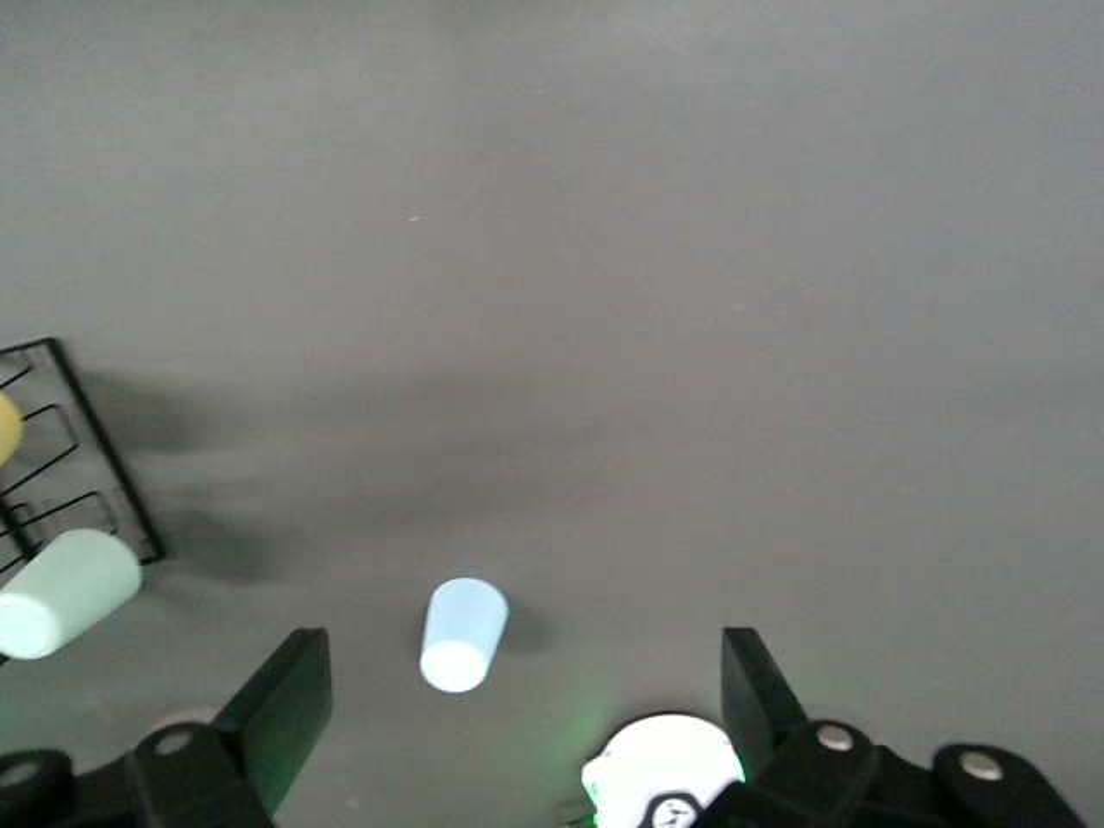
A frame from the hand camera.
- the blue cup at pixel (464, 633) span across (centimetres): 6.9
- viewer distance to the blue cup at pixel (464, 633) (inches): 23.2
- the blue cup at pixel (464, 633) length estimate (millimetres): 107
